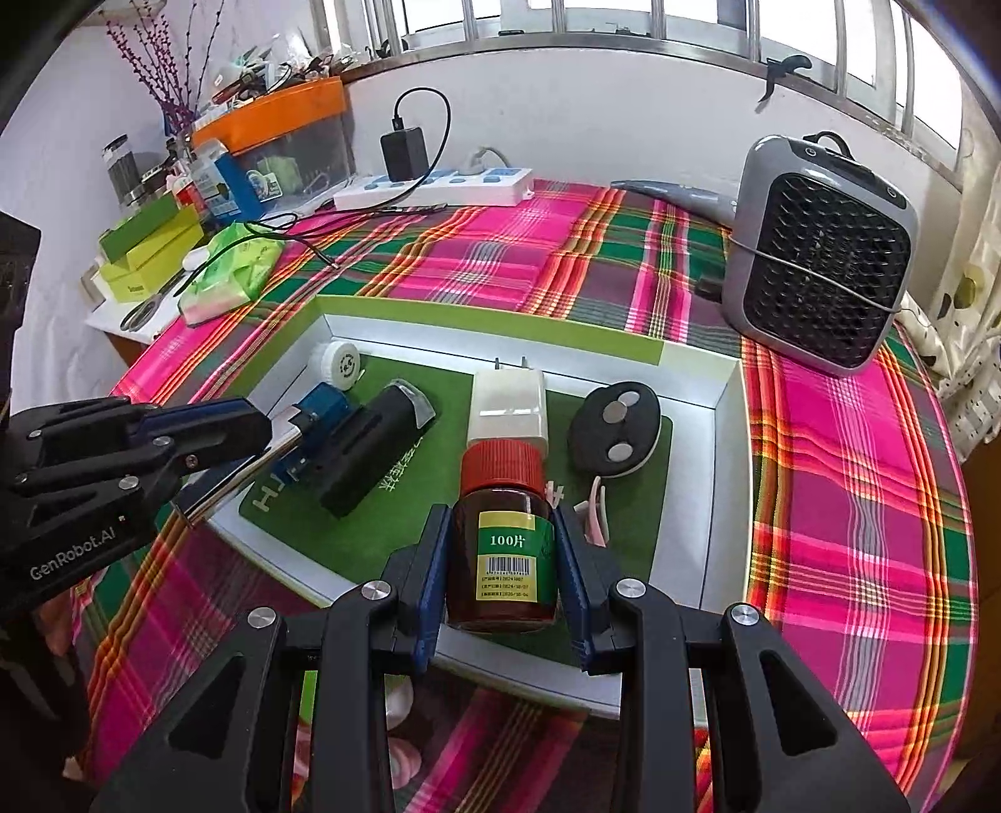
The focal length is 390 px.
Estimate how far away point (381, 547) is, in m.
0.144
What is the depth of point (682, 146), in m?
0.393
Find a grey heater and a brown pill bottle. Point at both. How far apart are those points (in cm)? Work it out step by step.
Grey heater: at (783, 275), depth ≈ 15.5 cm
Brown pill bottle: at (502, 563), depth ≈ 9.3 cm
Gap across the image ≈ 19.1 cm
Depth gap = 15.5 - 9.3 = 6.2 cm
Straight-line distance = √(gap across the image² + depth gap²) = √(19.1² + 6.2²) = 20.1 cm
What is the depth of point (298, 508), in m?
0.157
